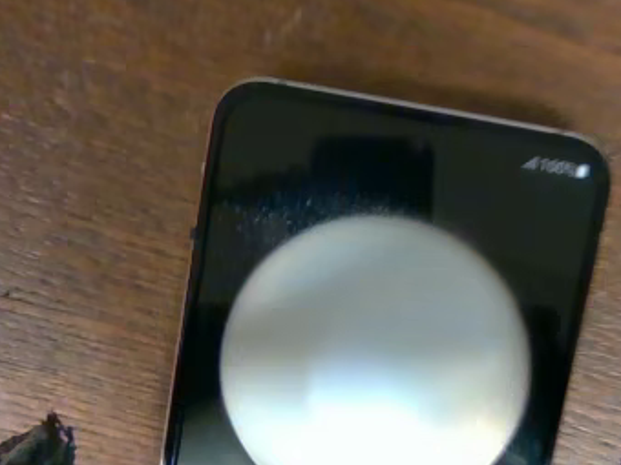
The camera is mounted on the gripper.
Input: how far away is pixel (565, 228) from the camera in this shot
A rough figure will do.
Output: ~4 inches
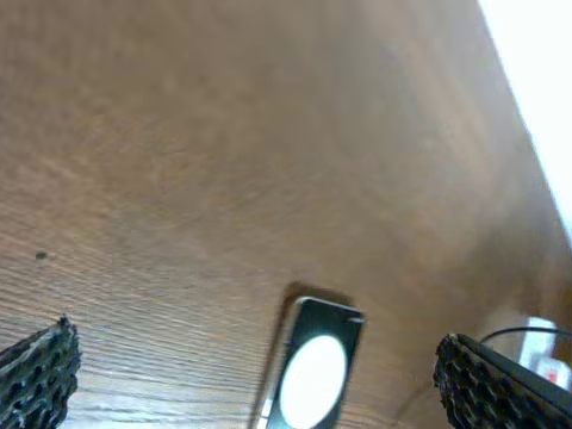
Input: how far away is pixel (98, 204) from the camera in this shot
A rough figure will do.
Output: ~6 inches
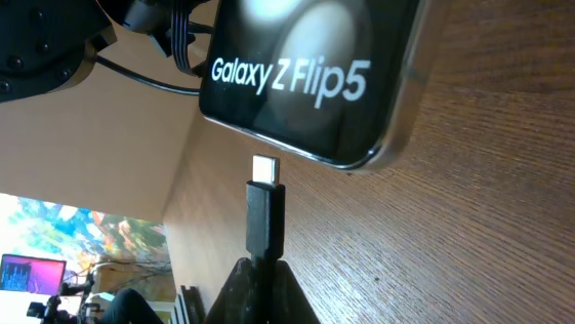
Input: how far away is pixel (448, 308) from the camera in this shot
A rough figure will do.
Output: ~6 inches
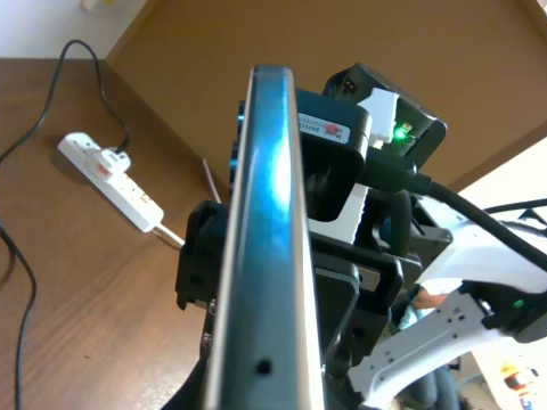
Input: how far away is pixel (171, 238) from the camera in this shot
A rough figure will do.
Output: ~27 inches
